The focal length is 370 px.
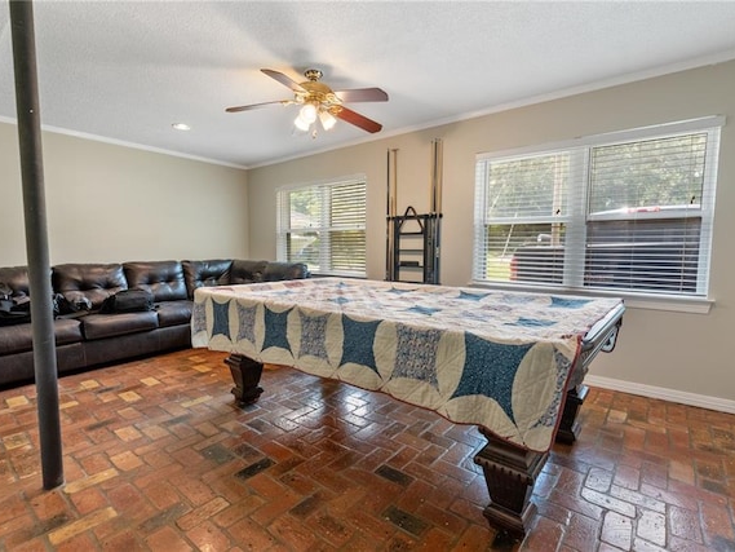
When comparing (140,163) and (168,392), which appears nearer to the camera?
(168,392)

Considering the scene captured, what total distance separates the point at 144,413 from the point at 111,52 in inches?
93.9

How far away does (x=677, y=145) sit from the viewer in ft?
8.55

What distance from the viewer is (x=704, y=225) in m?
2.54

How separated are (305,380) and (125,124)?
3307mm

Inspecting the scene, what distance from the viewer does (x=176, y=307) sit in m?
3.99

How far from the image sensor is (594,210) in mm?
2962

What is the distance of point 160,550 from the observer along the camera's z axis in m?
1.38

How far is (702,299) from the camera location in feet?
8.36

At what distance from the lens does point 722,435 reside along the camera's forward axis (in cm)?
218

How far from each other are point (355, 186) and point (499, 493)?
379cm

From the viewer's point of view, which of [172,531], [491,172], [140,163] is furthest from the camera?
[140,163]

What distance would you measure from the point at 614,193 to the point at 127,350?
14.8ft

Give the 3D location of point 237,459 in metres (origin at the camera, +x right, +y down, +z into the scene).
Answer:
(-0.69, 0.97, 1.95)

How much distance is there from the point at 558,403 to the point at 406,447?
115 centimetres

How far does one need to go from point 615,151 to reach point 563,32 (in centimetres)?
115

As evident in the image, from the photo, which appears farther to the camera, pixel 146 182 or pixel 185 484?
pixel 146 182

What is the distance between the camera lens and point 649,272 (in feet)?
9.10

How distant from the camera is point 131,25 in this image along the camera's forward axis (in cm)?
214

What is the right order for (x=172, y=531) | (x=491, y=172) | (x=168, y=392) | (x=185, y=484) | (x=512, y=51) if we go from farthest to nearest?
(x=491, y=172), (x=168, y=392), (x=512, y=51), (x=185, y=484), (x=172, y=531)

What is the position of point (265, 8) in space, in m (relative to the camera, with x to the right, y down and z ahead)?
(-0.54, -1.42, 1.96)

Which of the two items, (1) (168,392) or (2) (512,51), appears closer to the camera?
(2) (512,51)

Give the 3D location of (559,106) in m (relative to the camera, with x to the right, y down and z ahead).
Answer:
(1.62, -1.43, 3.05)
